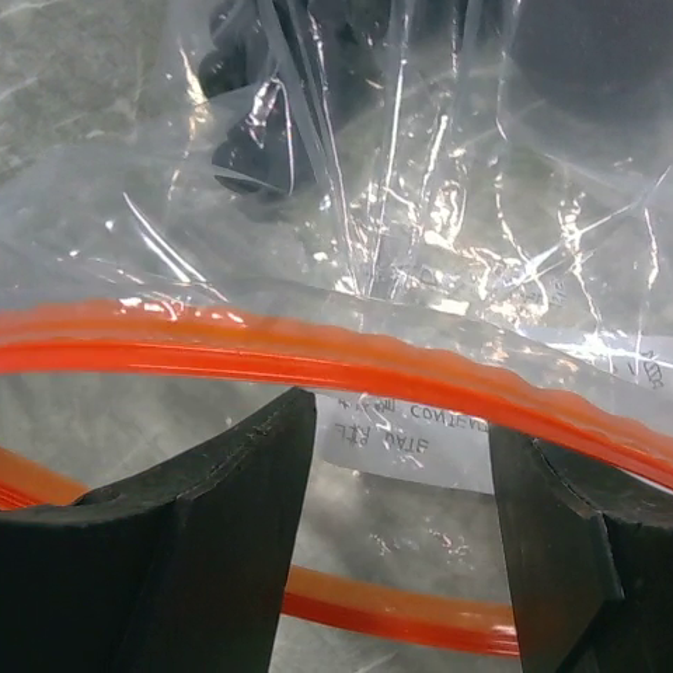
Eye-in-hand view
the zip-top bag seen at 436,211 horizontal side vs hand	right
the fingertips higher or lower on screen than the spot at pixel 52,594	higher
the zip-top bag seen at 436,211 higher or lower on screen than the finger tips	higher
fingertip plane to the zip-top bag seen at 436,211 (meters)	0.067
